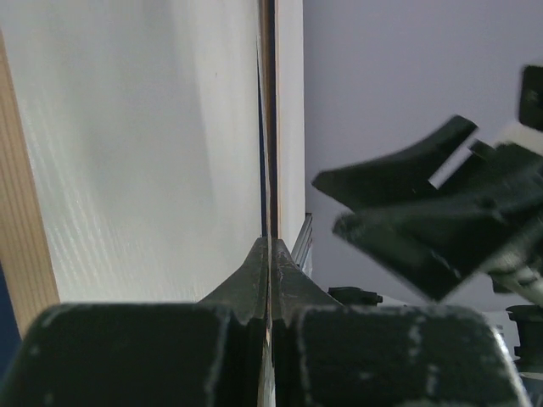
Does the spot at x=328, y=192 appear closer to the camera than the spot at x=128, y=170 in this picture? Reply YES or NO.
NO
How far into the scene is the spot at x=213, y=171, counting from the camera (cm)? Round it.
27 cm
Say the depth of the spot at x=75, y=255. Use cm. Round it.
14 cm
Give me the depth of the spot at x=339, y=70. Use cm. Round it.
70 cm
